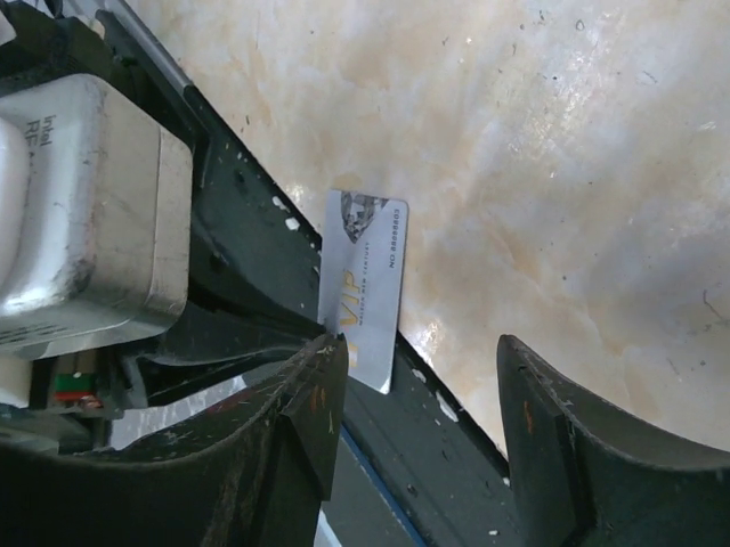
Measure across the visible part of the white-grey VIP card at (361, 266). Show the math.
True span ≈ 8.5 cm
Edge pixels: (351, 376), (368, 196)
Span in pixels = √((368 − 351)² + (376 − 196)²) = 181 px
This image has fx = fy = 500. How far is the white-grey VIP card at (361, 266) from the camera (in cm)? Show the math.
Depth = focal length × true span / span in pixels = 500 × 8.5 / 181 = 23.5 cm
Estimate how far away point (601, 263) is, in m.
0.15
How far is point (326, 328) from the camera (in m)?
0.24
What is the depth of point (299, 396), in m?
0.10
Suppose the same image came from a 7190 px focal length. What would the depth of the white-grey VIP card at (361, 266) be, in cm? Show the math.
Depth = focal length × true span / span in pixels = 7190 × 8.5 / 181 = 337.7 cm
